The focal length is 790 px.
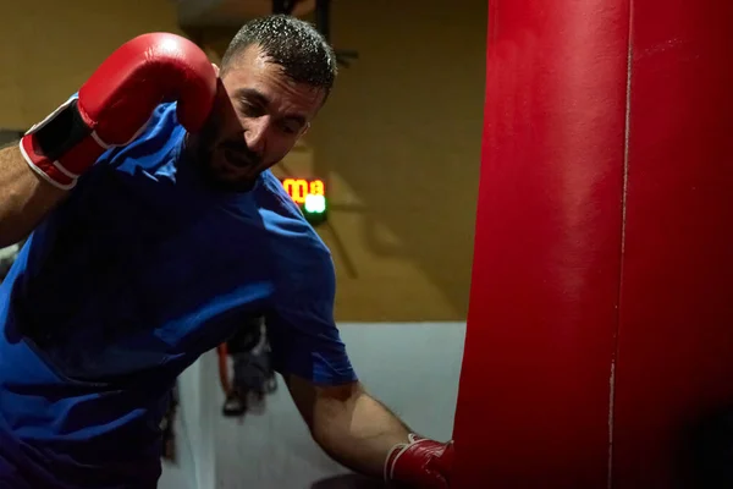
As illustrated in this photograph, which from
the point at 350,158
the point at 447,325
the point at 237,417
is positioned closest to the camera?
the point at 237,417

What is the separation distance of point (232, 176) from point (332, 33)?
1.85 metres

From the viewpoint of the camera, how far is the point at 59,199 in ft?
2.66

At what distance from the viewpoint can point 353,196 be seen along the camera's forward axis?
2740mm

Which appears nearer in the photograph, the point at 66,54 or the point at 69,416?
the point at 69,416

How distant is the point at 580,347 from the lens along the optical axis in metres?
0.72

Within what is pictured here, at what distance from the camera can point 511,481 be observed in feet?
2.44

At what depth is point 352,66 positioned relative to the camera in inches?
109

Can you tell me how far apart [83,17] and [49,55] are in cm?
16

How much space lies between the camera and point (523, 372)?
0.74 meters

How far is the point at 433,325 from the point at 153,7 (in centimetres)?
139

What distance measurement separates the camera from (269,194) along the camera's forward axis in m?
1.09

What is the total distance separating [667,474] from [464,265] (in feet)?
7.03

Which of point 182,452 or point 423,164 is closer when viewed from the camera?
point 182,452

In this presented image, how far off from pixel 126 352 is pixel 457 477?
0.45 m

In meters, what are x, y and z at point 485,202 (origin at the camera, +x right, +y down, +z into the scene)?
(0.12, -0.04, 0.79)

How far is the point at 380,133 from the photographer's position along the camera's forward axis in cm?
278

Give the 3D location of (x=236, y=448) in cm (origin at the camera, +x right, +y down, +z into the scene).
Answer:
(-29, 45, 177)

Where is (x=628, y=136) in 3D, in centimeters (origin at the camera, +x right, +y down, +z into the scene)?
(24, -10, 72)

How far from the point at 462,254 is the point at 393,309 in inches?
13.0

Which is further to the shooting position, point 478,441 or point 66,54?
point 66,54

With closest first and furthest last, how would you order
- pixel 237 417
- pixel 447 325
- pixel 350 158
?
pixel 237 417 < pixel 447 325 < pixel 350 158

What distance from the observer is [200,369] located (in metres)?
1.94
